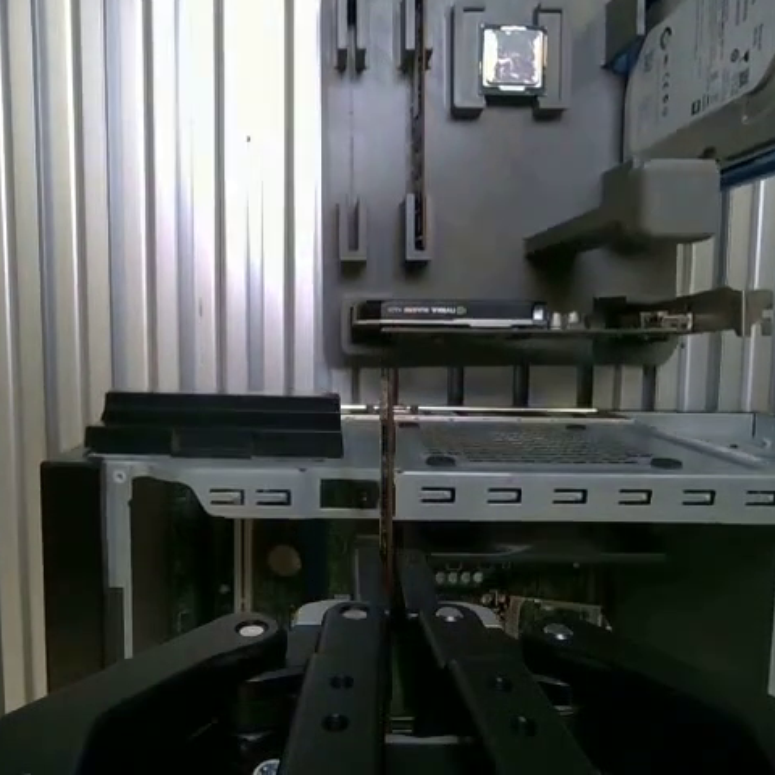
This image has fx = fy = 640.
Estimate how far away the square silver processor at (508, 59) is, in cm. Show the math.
True size ≈ 3.4 cm
Edge pixels: (481, 59), (544, 59)
Apparent size = 544 − 481 = 63 px
Depth = focal length × true size ÷ apparent size = 640 × 3.4 ÷ 63 = 34.5 cm
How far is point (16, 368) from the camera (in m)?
0.372
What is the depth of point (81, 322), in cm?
37.0
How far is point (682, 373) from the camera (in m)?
0.382
